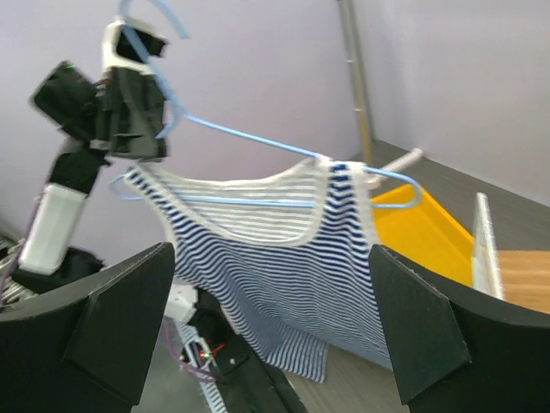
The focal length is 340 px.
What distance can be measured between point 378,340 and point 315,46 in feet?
2.683

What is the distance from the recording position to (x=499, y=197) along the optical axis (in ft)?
2.740

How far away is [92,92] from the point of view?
43.5 cm

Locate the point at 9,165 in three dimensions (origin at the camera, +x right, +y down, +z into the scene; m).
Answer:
(-0.561, -0.087, 0.711)

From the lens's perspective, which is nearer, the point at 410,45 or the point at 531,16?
the point at 531,16

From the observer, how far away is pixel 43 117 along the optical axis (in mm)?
708

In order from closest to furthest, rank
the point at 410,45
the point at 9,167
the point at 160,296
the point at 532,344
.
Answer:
the point at 532,344 → the point at 160,296 → the point at 9,167 → the point at 410,45

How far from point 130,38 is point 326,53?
0.738 m

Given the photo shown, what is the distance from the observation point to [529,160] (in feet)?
2.499

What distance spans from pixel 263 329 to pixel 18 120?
64.7cm

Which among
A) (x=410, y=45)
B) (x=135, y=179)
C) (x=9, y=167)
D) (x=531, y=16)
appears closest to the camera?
(x=135, y=179)

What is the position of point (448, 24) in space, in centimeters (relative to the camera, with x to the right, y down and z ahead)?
(38.7, -40.5, 74.6)

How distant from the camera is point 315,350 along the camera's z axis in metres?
0.704

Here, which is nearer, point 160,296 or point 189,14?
point 160,296

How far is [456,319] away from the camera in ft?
0.253

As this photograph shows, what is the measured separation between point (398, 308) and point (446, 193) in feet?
2.964

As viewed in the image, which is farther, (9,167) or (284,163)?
(284,163)

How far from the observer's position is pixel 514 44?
2.147 ft

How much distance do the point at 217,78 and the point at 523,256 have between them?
0.780 meters

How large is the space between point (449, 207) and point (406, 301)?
86.8 cm

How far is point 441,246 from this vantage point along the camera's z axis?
0.785 m

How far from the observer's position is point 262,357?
0.671m

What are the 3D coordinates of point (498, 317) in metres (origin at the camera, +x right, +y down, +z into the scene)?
(0.044, 0.022, 0.066)
